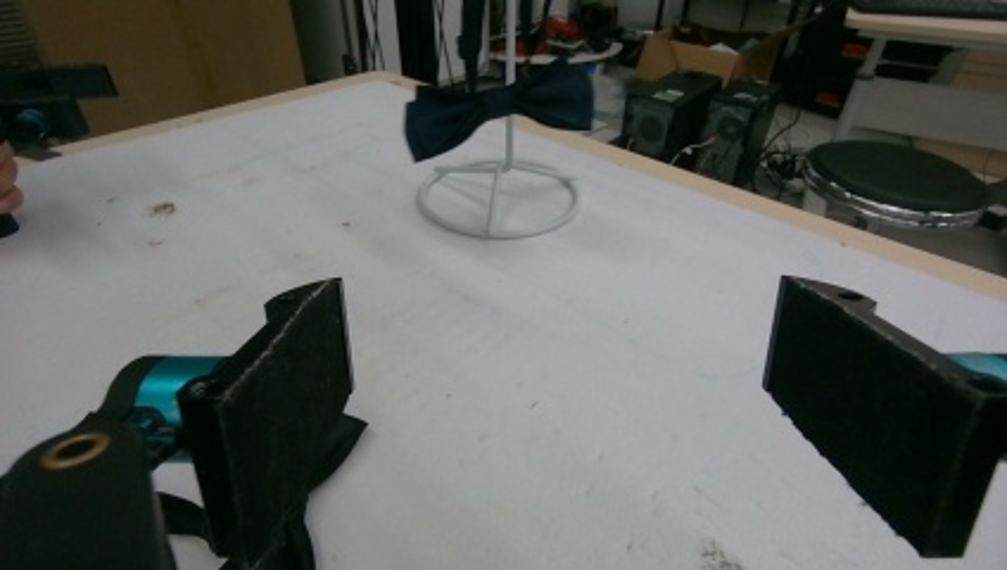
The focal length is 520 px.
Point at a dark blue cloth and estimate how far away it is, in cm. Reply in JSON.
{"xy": [549, 96], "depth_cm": 31.4}
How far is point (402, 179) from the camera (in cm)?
46.3
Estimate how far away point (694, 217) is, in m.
0.419
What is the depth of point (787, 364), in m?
0.095
